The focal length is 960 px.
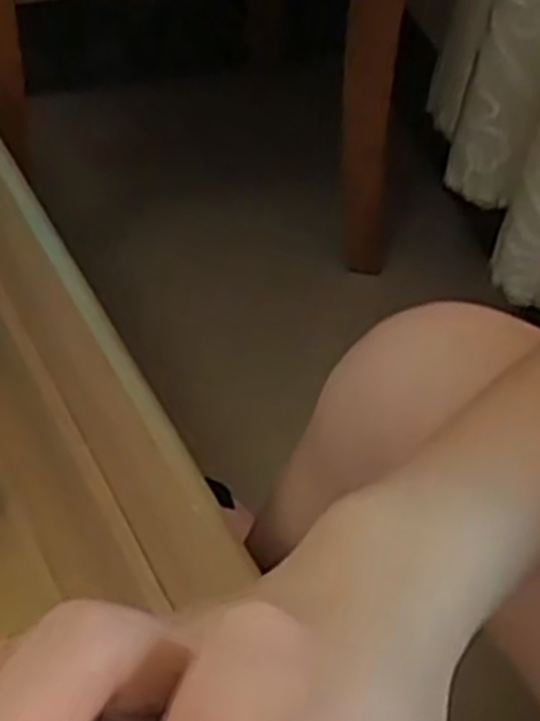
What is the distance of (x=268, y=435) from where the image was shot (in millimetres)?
992

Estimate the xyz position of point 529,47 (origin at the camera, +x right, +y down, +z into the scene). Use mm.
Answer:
(201, -243, 805)

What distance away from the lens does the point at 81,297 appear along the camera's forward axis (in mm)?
596

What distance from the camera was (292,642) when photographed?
0.152 metres

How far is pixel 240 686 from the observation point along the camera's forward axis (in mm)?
145

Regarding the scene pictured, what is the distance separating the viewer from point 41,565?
0.773 m

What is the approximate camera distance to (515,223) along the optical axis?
82.6 centimetres

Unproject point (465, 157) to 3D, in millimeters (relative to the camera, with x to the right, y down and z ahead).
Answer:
(174, -182, 918)

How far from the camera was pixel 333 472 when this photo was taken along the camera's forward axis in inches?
18.05

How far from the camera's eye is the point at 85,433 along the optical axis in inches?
26.64

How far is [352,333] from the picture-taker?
1.133 meters
